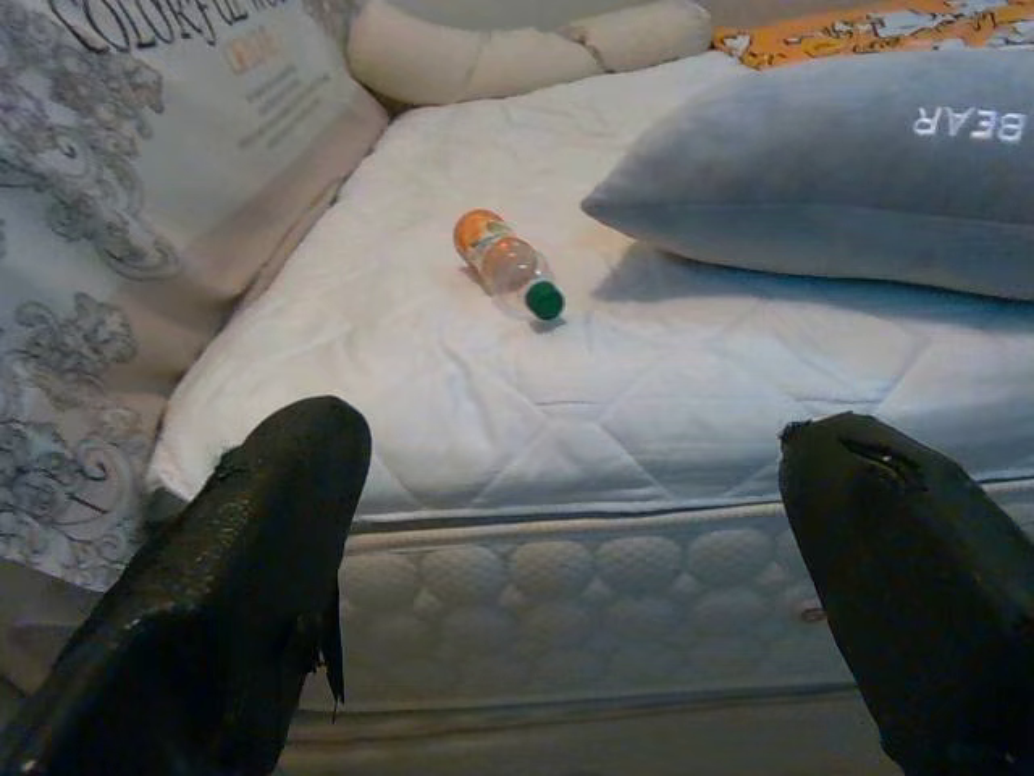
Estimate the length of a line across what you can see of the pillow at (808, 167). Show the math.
True size: about 16.1 cm
Endpoints: (808, 63), (808, 274)
Size in the image = 274 - 63 = 211 px
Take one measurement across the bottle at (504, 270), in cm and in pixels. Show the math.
True size: about 5.6 cm
Endpoints: (486, 290), (529, 246)
Size in the image = sqrt((529 - 486)^2 + (290 - 246)^2) = 62 px
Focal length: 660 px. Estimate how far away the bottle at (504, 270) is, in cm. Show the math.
Depth = focal length * true size / size in the image = 660 * 5.6 / 62 = 59.6 cm
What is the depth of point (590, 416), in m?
0.499
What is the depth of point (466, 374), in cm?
55.0
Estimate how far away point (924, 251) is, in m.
0.461
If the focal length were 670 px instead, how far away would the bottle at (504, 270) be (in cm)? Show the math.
Depth = focal length * true size / size in the image = 670 * 5.6 / 62 = 60.5 cm
